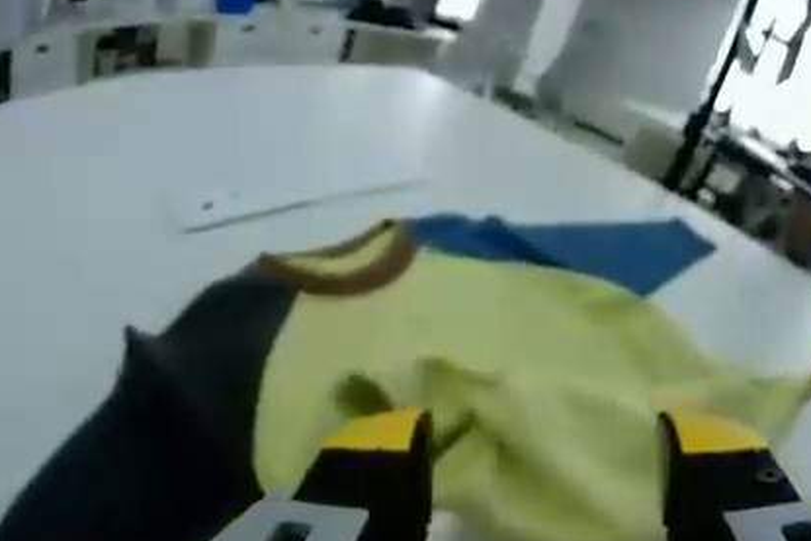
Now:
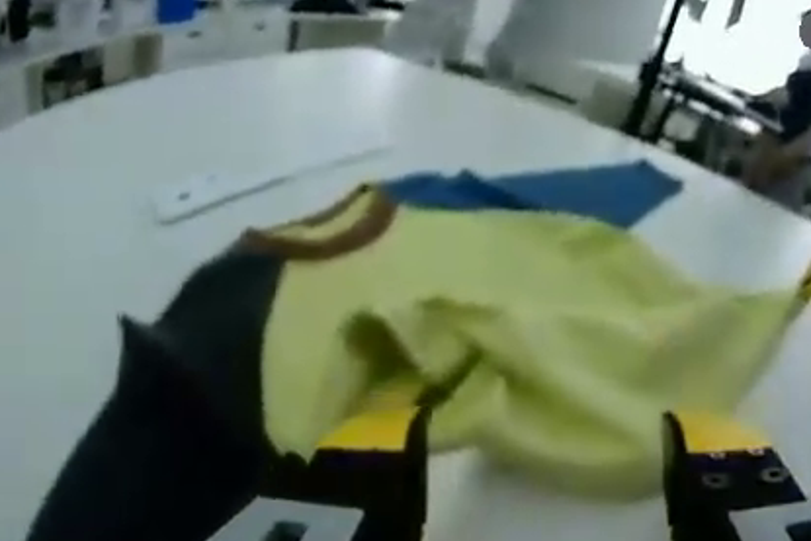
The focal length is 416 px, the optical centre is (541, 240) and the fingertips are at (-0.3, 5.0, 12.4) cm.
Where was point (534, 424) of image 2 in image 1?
[522, 504]
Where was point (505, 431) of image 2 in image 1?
[491, 505]
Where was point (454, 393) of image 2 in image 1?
[446, 453]
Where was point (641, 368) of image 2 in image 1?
[642, 449]
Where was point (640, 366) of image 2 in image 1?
[640, 447]
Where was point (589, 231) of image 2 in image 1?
[609, 295]
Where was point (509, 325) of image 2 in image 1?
[509, 395]
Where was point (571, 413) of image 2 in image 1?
[563, 496]
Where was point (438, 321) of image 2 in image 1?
[437, 383]
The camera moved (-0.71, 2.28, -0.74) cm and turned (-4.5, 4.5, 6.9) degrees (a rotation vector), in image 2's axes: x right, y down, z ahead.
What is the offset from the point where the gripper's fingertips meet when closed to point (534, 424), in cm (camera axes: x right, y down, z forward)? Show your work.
Match in image 1: (522, 504)
Lens distortion: too large to triangulate
Estimated depth ≈ 18.6 cm
Right of the camera ≈ -0.4 cm
Down from the camera ≈ 8.8 cm
Offset = (right, down, depth) − fingertips = (-0.4, 8.8, 18.6) − (-0.3, 5.0, 12.4) = (-0.1, 3.8, 6.2) cm
Between the fingers? no
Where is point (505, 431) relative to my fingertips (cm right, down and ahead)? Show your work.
Match in image 1: (491, 505)
Lens distortion: too large to triangulate
Estimated depth ≈ 18.0 cm
Right of the camera ≈ -1.7 cm
Down from the camera ≈ 9.0 cm
Offset = (right, down, depth) − fingertips = (-1.7, 9.0, 18.0) − (-0.3, 5.0, 12.4) = (-1.4, 4.0, 5.6) cm
Between the fingers? no
